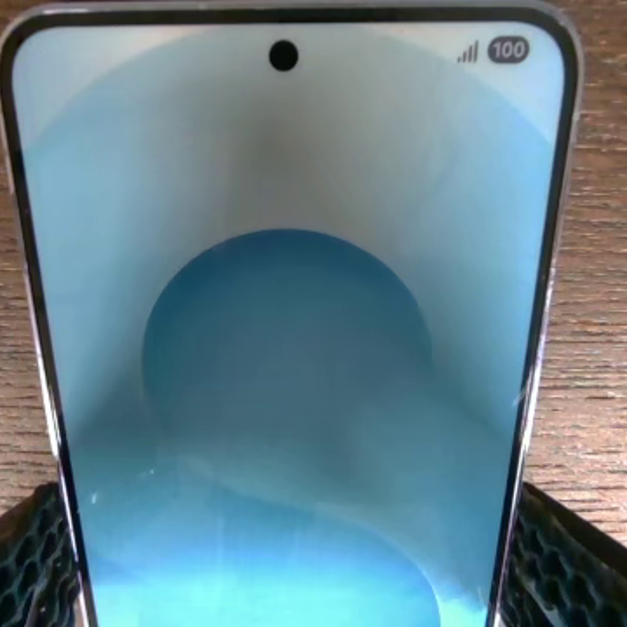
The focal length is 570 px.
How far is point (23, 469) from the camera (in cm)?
9.7
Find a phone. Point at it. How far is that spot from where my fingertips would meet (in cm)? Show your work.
Where the fingertips would meet: at (288, 514), depth ≈ 9.5 cm
Phone: at (289, 162), depth ≈ 7.0 cm
Ahead = object depth - fingertip depth = 7.0 - 9.5 = -2.5 cm
Right of the fingertips ≈ 0.0 cm
Down from the fingertips ≈ -5.2 cm
Total distance = sqrt(ahead^2 + right^2 + down^2) = sqrt((-2.5)^2 + 0.0^2 + (-5.2)^2) = 5.8 cm
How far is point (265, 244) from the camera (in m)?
0.074
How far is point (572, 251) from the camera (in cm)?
8.4
